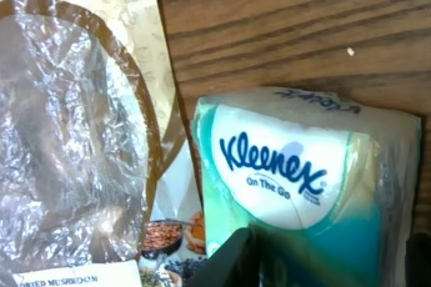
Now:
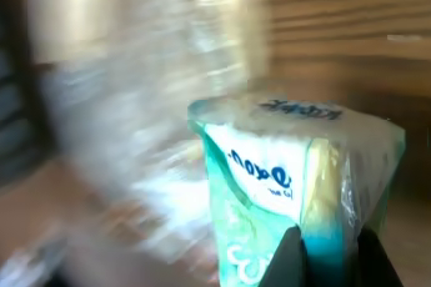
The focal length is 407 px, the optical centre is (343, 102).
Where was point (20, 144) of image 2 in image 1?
out of view
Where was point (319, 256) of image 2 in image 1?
moved
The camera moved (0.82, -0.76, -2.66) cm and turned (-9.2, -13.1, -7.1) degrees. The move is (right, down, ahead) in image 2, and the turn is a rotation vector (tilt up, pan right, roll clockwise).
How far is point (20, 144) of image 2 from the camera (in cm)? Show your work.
In image 1: out of view, so can't triangulate
Estimated depth ≈ 41.6 cm
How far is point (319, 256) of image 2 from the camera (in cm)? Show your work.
In image 1: it moved, so can't triangulate
Estimated depth ≈ 8.1 cm
